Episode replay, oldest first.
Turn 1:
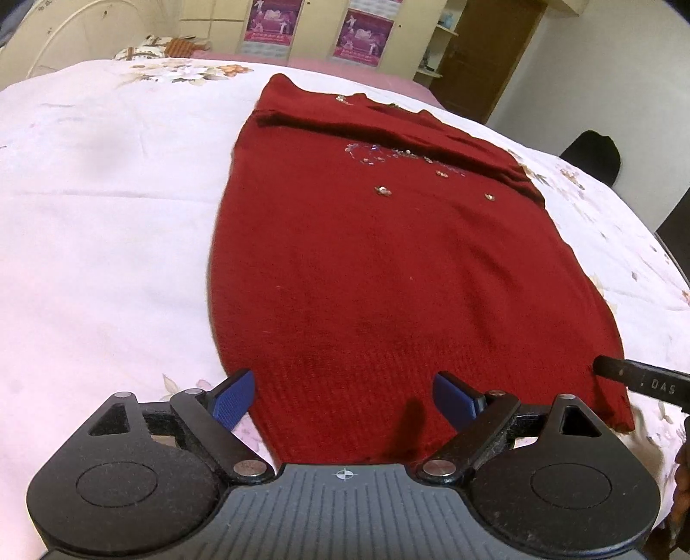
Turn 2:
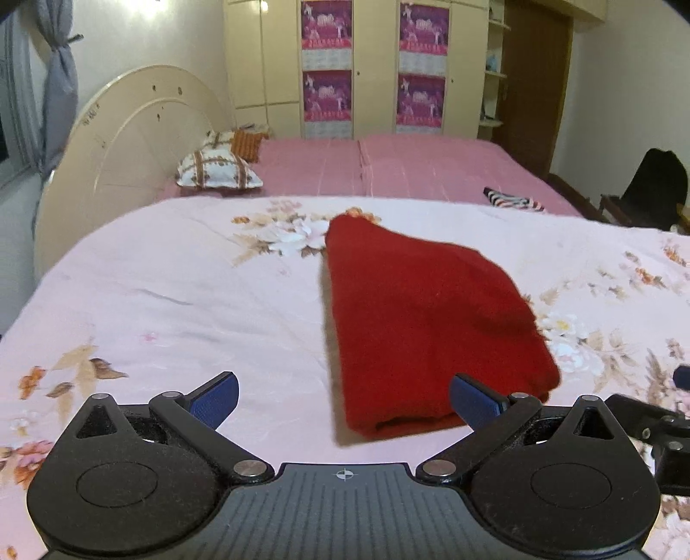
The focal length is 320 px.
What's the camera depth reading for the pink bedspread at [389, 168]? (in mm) 1317
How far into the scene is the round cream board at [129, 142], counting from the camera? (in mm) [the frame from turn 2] 969
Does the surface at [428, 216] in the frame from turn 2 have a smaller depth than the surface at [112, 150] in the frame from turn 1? no
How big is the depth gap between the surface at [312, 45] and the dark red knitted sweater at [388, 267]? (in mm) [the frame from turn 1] 1742
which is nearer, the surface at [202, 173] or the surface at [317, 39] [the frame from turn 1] surface at [202, 173]
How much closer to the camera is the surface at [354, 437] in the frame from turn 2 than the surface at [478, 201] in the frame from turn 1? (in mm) 83
